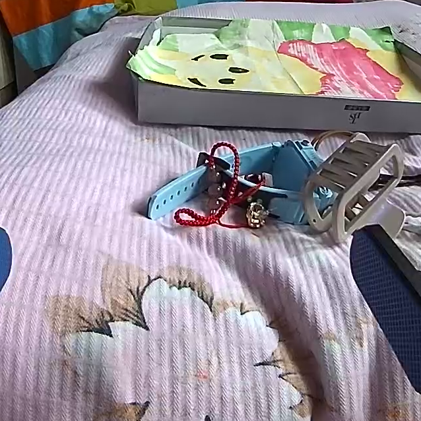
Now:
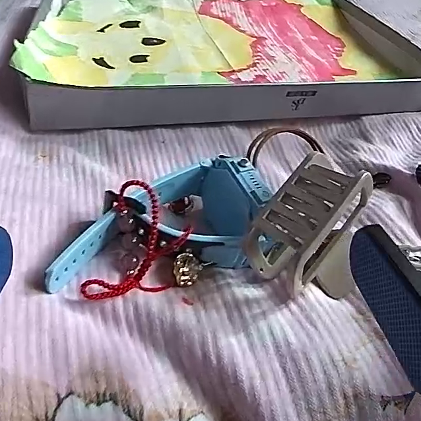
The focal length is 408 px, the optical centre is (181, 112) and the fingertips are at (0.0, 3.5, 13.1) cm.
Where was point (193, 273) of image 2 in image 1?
[261, 218]
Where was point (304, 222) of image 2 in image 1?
[347, 176]
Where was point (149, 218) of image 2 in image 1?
[231, 173]
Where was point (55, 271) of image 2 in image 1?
[159, 197]
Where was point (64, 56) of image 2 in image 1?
[165, 74]
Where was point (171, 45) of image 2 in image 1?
[253, 74]
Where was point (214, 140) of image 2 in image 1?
[284, 141]
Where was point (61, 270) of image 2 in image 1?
[161, 200]
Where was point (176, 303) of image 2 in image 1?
[246, 234]
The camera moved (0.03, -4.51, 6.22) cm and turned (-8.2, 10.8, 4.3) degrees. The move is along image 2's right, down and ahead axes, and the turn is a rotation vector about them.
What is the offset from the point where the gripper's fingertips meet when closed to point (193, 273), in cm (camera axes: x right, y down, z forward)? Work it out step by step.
In image 1: (261, 218)
Lens distortion: large, but it mostly cancels out here
Corrected for the turn = (261, 218) rotated by (8.2, -10.8, -4.3) degrees = (187, 153)
Disparity in y = 153 − 273 = -120 px
Pixels from centre = 153 − 112 = 41 px
Depth = (focal length × move down − pixels from centre × move ahead) ÷ disparity = (408 × (-4.51) − 41 × 6.22) ÷ (-120) = (-1840.08 − 255.02) ÷ (-120) = -2095.1 ÷ (-120) = 17.5 cm
Right of the camera ≈ 0.5 cm
Down from the camera ≈ 7.3 cm
From the fingertips = (right, down, depth) − fingertips = (0.5, 7.3, 17.5) − (0.0, 3.5, 13.1) = (0.5, 3.8, 4.4) cm
Between the fingers? no
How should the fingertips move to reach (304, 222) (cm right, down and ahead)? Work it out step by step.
In image 1: (347, 176)
Lens distortion: large, but it mostly cancels out here
Corrected for the turn = (347, 176) rotated by (8.2, -10.8, -4.3) degrees = (263, 106)
Disparity in y = 106 − 222 = -116 px
Pixels from centre = 106 − 112 = -6 px
Depth = (focal length × move down − pixels from centre × move ahead) ÷ disparity = (408 × (-4.51) − (-6) × 6.22) ÷ (-116) = (-1840.08 − (-37.32)) ÷ (-116) = -1802.76 ÷ (-116) = 15.5 cm
Right of the camera ≈ 5.0 cm
Down from the camera ≈ 4.5 cm
From the fingertips = (right, down, depth) − fingertips = (5.0, 4.5, 15.5) − (0.0, 3.5, 13.1) = (5.0, 1.0, 2.4) cm
Between the fingers? no
